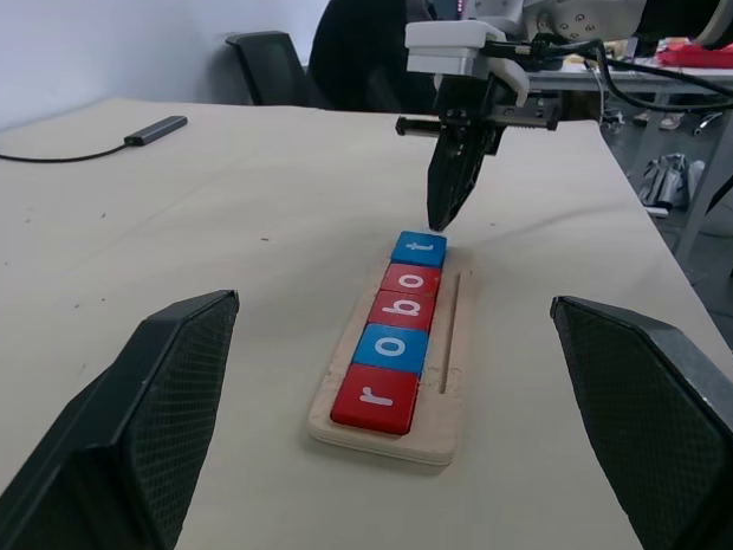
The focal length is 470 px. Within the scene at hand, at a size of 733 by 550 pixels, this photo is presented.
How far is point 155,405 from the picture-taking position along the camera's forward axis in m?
0.063

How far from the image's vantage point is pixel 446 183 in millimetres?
324

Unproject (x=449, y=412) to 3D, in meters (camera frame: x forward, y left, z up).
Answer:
(0.208, -0.037, -0.062)

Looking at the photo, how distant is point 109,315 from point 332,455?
174 millimetres

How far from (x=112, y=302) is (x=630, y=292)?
33.4cm

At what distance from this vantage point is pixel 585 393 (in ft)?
0.296

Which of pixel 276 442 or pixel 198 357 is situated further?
pixel 276 442

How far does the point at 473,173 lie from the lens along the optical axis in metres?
0.330

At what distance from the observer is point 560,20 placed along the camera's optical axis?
300mm

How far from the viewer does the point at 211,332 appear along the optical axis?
86 millimetres

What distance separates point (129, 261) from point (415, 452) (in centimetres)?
25.8

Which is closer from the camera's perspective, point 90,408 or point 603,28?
point 90,408

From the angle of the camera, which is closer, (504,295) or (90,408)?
(90,408)

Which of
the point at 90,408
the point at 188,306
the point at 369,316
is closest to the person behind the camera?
the point at 90,408

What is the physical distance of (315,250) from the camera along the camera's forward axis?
35.4 cm

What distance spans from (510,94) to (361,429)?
9.31 inches

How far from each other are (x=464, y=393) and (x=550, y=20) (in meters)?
0.247

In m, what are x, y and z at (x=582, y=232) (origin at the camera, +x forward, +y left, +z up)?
(0.375, -0.173, 0.034)

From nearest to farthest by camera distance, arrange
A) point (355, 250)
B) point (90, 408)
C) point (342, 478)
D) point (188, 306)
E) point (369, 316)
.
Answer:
1. point (90, 408)
2. point (188, 306)
3. point (342, 478)
4. point (369, 316)
5. point (355, 250)

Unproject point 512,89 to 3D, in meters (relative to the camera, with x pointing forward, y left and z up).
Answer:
(0.305, -0.095, 0.122)

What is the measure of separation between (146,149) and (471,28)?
1.550ft

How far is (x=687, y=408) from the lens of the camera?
63 mm

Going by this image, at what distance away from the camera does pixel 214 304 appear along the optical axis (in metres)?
0.089
